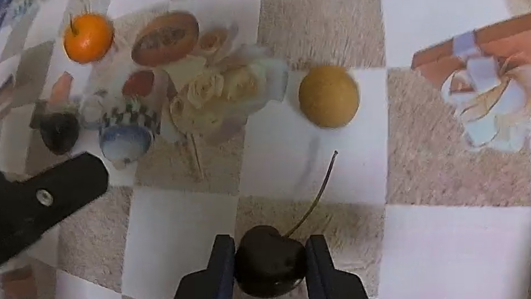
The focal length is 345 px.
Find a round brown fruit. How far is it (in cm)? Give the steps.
Pixel: (327, 96)
Opposite edges: (329, 64), (329, 129)
Apparent size = 129 − 64 = 65 px
Physical size ≈ 2.6 cm
Distance = focal length × physical size / apparent size = 345 × 2.6 / 65 = 13.8 cm
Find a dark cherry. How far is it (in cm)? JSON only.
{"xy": [268, 265], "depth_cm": 11.7}
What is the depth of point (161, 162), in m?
0.180
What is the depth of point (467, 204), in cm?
12.2
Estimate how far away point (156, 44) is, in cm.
20.2
